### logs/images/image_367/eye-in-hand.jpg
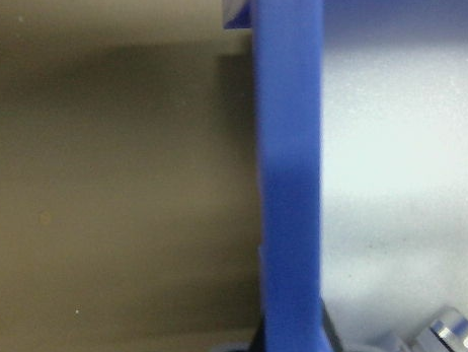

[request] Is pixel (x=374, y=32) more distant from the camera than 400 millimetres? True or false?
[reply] False.
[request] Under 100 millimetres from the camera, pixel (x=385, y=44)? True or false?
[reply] False.
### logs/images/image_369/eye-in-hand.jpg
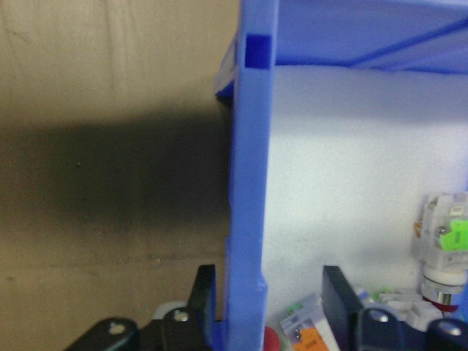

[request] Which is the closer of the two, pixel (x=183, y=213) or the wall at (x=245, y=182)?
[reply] wall at (x=245, y=182)
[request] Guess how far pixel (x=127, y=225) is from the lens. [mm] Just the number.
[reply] 252
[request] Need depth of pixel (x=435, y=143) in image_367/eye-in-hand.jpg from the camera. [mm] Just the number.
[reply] 228
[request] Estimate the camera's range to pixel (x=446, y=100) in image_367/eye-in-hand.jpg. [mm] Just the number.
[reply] 223
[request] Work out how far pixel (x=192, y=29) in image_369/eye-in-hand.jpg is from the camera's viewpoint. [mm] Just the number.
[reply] 236
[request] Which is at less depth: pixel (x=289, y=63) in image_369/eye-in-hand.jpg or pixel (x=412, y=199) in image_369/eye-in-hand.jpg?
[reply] pixel (x=289, y=63) in image_369/eye-in-hand.jpg
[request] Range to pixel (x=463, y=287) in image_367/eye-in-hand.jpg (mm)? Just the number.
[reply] 249
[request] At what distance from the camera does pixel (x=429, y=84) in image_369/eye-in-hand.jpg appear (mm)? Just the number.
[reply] 245
